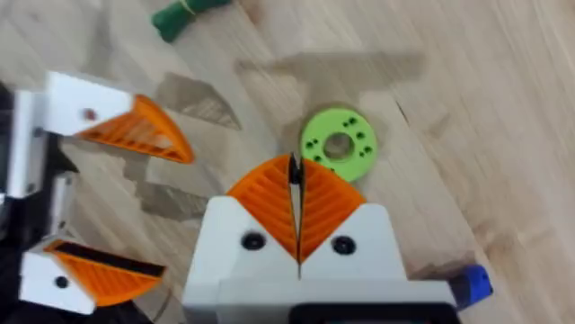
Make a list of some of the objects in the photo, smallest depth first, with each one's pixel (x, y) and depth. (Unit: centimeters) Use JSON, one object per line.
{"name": "lime green round disc", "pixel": [340, 122], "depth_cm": 37.7}
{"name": "blue plastic object", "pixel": [472, 285], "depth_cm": 41.5}

